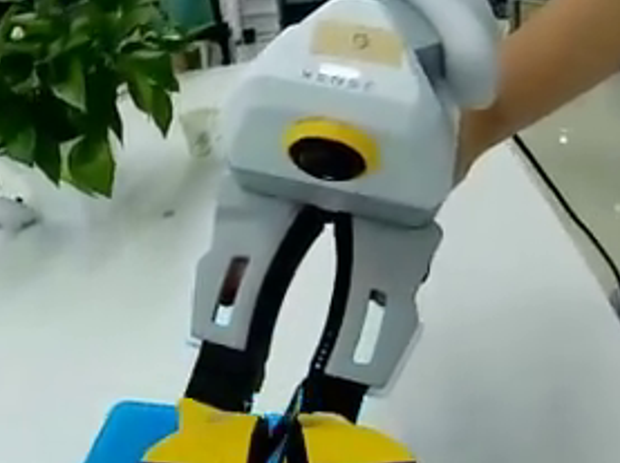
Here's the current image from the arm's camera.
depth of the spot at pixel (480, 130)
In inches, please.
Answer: 8.7 inches.
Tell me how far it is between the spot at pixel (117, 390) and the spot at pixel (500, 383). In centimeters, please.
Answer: 29.0 centimeters.
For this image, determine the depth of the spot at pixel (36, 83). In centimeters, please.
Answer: 41.7 centimeters.
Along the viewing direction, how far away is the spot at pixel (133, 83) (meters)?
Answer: 0.509 meters.
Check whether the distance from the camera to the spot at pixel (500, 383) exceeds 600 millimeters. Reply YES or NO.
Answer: NO.
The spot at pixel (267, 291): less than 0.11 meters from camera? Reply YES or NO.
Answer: NO.
